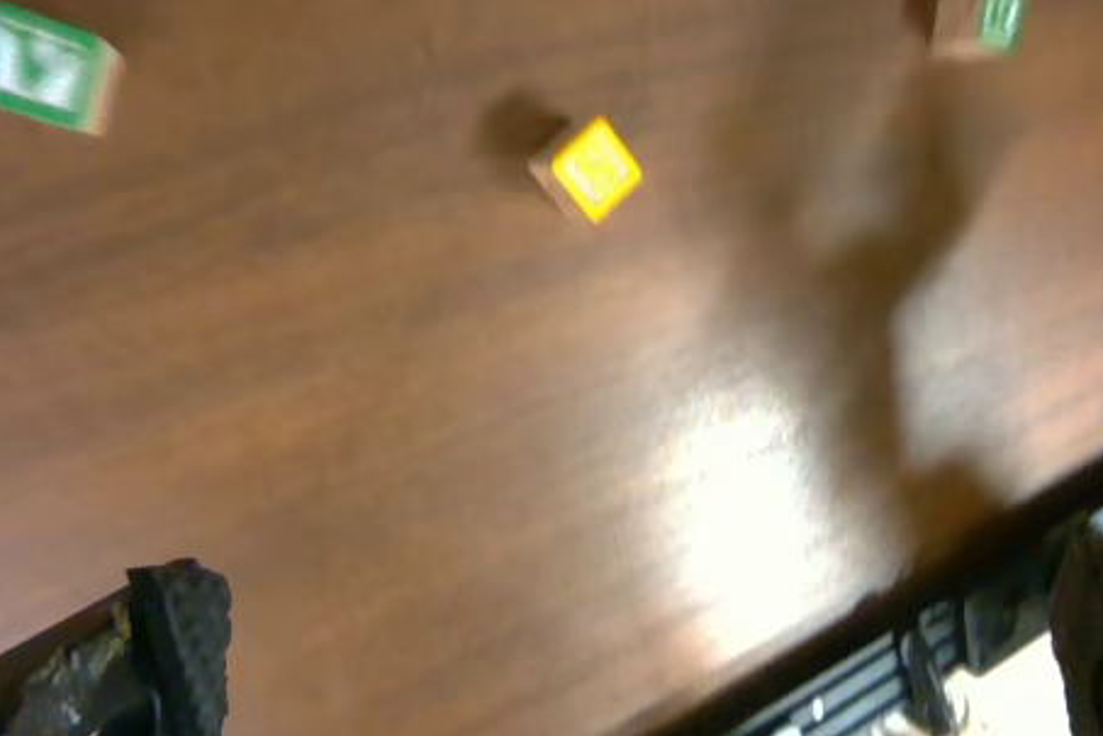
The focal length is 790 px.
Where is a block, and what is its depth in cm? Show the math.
Location: (47, 67)
Edge pixels: (29, 115), (59, 22)
Size in pixels = √((59 - 29)² + (115 - 22)²) = 98 px
Actual size ≈ 3.0 cm
Distance = focal length × actual size / size in pixels = 790 × 3.0 / 98 = 24.2 cm
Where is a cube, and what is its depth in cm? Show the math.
Location: (980, 23)
Edge pixels: (936, 18), (1021, 18)
Size in pixels = 1021 - 936 = 85 px
Actual size ≈ 4.2 cm
Distance = focal length × actual size / size in pixels = 790 × 4.2 / 85 = 39.0 cm
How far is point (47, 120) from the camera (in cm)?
24.3
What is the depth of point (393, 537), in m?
0.349
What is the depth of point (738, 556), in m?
0.435
